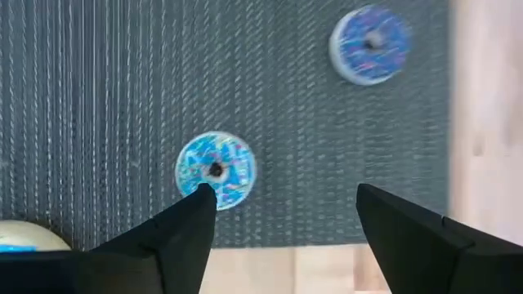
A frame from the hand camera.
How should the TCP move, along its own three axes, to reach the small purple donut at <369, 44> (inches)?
Right by 2.2 inches; up by 2.3 inches; forward by 3.2 inches
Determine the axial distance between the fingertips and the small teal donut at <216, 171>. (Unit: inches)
About 1.8 inches
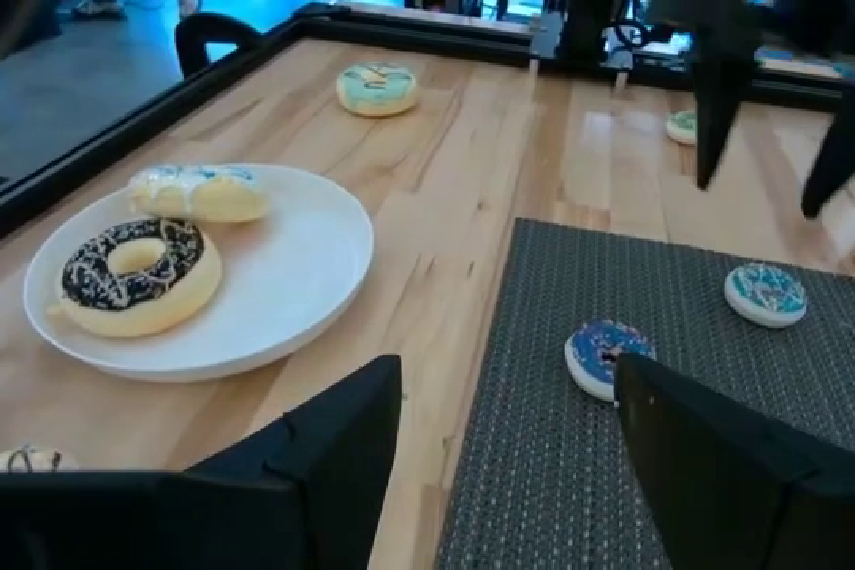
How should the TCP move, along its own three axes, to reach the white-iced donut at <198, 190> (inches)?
Left by 6.6 inches; up by 0.3 inches; forward by 8.1 inches
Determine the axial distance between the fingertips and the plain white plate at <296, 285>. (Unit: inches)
About 8.0 inches
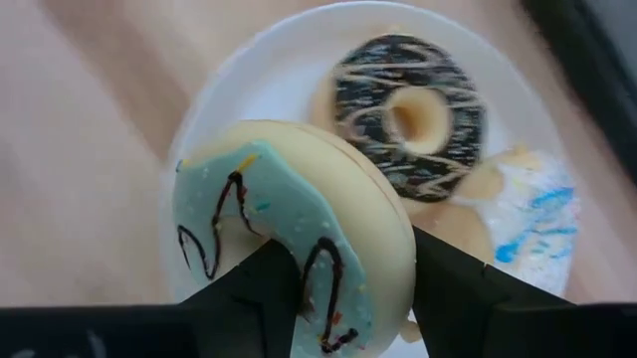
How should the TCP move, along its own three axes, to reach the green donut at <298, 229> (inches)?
Left by 0.6 inches; up by 0.7 inches; back by 1.0 inches
